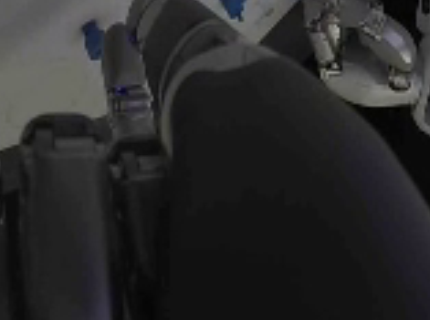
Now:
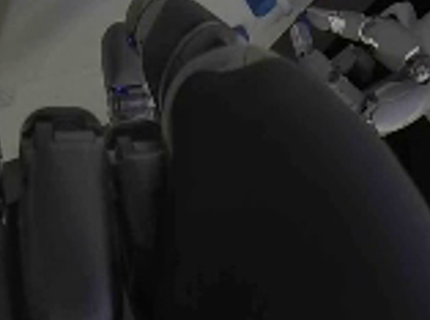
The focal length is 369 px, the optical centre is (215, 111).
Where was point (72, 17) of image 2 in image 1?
[30, 5]
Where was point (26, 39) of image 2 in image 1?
out of view
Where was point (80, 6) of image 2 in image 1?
out of view
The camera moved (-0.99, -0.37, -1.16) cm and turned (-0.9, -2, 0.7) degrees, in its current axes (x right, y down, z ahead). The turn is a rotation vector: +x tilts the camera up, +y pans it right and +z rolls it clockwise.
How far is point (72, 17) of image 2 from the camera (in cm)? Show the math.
Same point in image 1: (30, 5)
Lens distortion: too large to triangulate
Estimated depth ≈ 15.7 cm
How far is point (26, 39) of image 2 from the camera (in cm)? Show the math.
Same point in image 1: out of view, so can't triangulate
Estimated depth ≈ 14.4 cm
